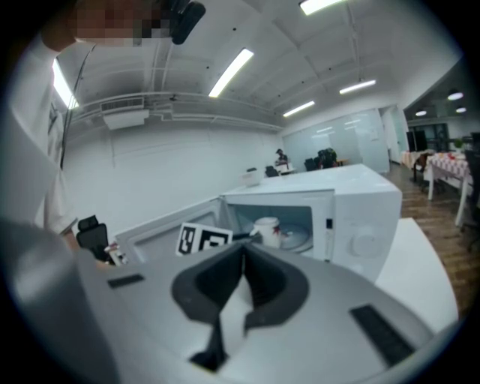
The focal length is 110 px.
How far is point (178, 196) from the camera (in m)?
2.719
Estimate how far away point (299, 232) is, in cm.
39.0
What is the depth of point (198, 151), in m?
3.065
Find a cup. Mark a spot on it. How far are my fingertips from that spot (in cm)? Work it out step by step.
Where the fingertips would meet: pixel (236, 241), depth ≈ 10.7 cm
Cup: pixel (268, 229), depth ≈ 28.9 cm
Forward = object depth - fingertip depth = 28.9 - 10.7 = 18.2 cm
Right of the fingertips ≈ 7.3 cm
Down from the fingertips ≈ 5.6 cm
Distance = sqrt(forward^2 + right^2 + down^2) = sqrt(18.2^2 + 7.3^2 + 5.6^2) = 20.4 cm
